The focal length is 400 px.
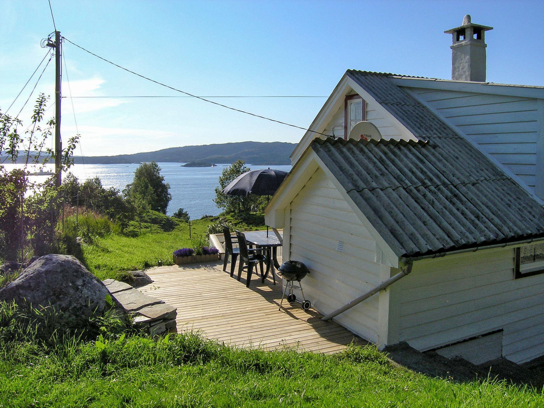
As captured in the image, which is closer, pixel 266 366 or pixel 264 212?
pixel 266 366

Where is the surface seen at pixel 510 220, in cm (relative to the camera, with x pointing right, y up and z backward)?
(327, -23, -551)

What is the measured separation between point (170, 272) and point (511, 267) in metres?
6.93

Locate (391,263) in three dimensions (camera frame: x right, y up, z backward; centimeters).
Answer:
(132, -65, -446)

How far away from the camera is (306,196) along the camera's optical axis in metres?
6.95

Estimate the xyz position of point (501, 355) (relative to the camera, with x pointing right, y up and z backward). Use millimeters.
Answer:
(3483, -2305, -6121)

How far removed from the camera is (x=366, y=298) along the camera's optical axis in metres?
5.30

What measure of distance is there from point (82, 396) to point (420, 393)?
282cm

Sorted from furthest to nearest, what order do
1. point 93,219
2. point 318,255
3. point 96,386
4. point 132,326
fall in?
point 93,219
point 318,255
point 132,326
point 96,386

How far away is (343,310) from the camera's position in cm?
570

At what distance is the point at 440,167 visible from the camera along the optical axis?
6.20 m

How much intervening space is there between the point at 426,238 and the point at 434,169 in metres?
1.88

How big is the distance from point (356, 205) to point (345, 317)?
203 cm

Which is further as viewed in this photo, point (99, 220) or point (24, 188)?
point (99, 220)

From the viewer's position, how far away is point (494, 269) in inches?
230

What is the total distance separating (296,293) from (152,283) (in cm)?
312

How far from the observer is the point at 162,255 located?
10703mm

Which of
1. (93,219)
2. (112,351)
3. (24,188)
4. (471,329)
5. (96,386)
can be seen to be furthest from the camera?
(93,219)

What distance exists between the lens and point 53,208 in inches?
359

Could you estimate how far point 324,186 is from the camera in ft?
21.0

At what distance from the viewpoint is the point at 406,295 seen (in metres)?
5.08

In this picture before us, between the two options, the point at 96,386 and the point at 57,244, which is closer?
the point at 96,386

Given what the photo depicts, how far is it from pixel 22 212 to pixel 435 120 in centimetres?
855
